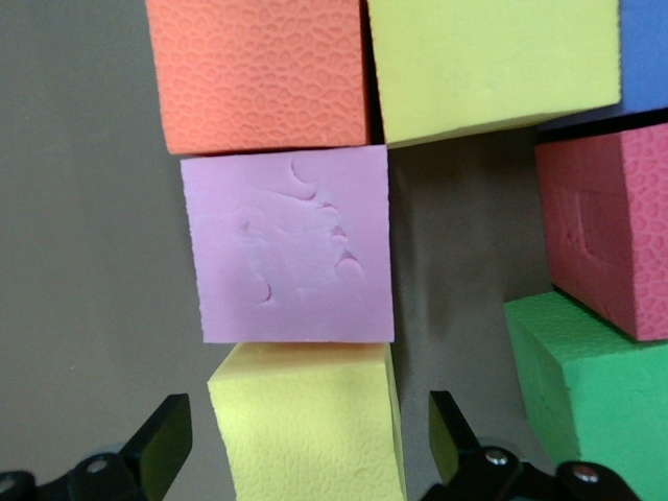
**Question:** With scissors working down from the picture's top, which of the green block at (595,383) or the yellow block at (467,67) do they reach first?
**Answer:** the yellow block

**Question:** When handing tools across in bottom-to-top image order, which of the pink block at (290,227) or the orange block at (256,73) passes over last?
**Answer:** the orange block

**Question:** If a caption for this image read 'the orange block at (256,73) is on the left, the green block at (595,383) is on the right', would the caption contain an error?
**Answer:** no

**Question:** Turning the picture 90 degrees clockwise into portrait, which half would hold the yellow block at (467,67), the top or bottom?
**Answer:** bottom

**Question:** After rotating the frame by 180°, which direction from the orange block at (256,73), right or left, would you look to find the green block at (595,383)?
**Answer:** left

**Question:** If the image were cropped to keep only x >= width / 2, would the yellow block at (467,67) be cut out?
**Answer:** no

